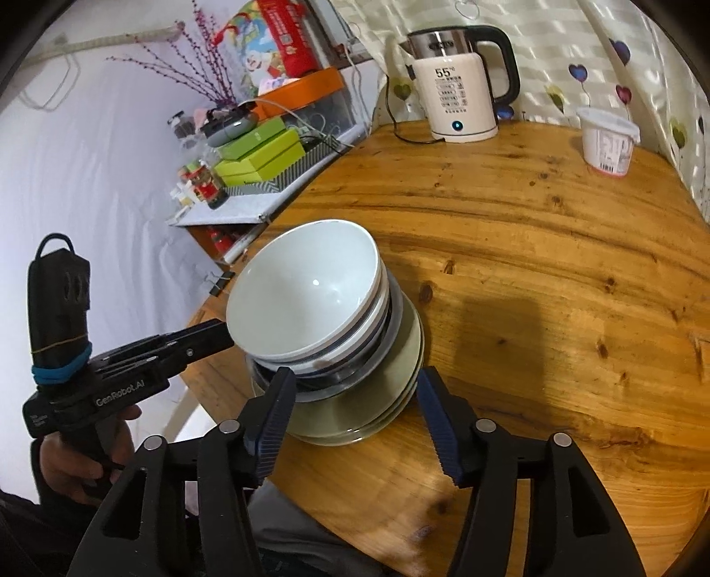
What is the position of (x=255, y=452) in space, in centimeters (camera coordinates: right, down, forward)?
(-2.9, 4.4, 6.7)

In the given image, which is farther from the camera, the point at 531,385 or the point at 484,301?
the point at 484,301

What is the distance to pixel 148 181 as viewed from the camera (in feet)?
2.588

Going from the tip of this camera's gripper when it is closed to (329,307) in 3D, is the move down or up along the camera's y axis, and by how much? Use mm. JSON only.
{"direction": "up", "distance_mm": 32}

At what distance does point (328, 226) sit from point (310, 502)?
0.216 m

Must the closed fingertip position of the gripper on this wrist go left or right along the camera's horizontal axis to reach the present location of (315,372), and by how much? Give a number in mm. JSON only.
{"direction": "left", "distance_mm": 23}

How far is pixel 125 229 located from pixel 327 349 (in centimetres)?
114.4

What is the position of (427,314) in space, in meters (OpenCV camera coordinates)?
(0.065, 0.011, 0.238)

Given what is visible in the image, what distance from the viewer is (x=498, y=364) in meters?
0.186

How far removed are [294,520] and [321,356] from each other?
0.258 meters

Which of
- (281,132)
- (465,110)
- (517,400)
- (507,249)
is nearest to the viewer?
(517,400)

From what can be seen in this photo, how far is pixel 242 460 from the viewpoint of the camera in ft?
0.210

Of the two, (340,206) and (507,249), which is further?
(340,206)

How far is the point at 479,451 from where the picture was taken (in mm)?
66

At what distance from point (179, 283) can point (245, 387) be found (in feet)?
3.381

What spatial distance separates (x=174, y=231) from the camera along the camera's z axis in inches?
37.30

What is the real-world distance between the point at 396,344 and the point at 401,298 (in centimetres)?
3.5

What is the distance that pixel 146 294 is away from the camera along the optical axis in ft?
3.011

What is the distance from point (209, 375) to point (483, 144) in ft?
1.873

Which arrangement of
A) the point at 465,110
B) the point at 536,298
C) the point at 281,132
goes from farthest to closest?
1. the point at 281,132
2. the point at 465,110
3. the point at 536,298

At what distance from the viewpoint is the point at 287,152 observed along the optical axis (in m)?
0.571

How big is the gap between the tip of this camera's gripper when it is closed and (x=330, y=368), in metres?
0.026

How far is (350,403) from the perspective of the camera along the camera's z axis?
176mm

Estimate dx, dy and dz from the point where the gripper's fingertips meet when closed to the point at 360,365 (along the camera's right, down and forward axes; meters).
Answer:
(0.002, 0.001, 0.028)

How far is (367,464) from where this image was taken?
17.6 centimetres

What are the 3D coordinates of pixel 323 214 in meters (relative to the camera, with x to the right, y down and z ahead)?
(-0.049, -0.139, 0.417)

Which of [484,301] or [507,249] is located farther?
[507,249]
